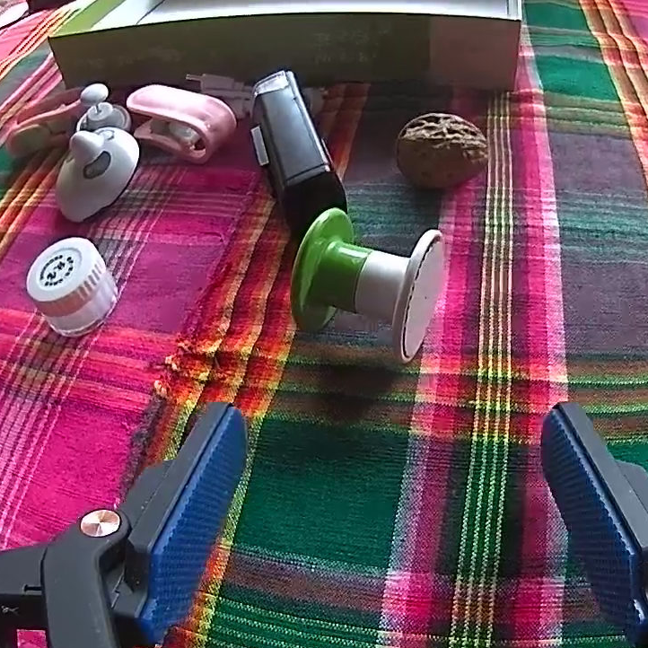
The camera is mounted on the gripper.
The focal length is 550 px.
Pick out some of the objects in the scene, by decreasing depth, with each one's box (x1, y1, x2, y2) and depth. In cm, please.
brown walnut: [396, 113, 488, 189]; 17.1 cm
black rectangular device: [251, 70, 347, 241]; 15.7 cm
white plastic bottle cap: [26, 237, 118, 337]; 14.5 cm
green and white spool: [292, 209, 446, 363]; 13.5 cm

